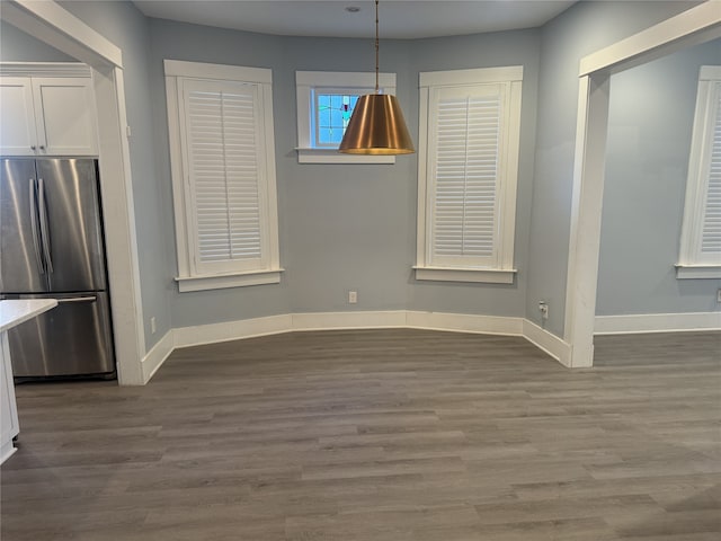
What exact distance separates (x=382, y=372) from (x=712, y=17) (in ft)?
9.96

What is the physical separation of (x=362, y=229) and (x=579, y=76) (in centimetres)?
235

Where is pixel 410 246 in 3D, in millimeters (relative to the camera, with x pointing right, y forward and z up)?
(534, 4738, 258)

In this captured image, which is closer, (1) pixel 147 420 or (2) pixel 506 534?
(2) pixel 506 534

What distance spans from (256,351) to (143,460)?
1754 millimetres

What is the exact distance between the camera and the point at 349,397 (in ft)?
10.6

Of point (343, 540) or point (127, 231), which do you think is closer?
point (343, 540)

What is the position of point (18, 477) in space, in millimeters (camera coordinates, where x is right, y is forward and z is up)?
(-1786, 2324, -1080)

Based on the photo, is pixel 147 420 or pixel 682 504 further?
pixel 147 420

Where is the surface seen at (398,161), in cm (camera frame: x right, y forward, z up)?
(39, 458, 112)

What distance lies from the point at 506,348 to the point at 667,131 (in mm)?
2651

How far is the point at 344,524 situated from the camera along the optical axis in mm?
1982

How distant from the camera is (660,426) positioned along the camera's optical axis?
280 cm

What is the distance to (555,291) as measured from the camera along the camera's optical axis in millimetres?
3963

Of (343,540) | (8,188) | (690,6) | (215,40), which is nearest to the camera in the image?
(343,540)

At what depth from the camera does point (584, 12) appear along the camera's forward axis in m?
3.43

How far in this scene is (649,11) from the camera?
277 cm

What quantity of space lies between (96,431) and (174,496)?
3.16 ft

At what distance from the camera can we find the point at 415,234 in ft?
15.4

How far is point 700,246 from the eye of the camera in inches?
178

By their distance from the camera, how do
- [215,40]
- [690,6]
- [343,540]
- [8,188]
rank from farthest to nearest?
[215,40]
[8,188]
[690,6]
[343,540]

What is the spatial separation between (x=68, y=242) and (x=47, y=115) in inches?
36.4

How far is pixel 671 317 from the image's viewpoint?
15.2 ft
